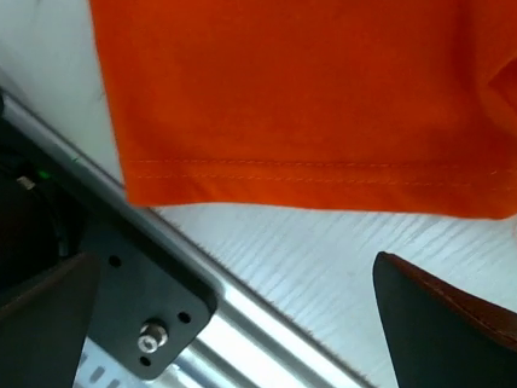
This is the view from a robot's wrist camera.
The distance separating the orange cloth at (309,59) from the fingertips is 2.8 inches.
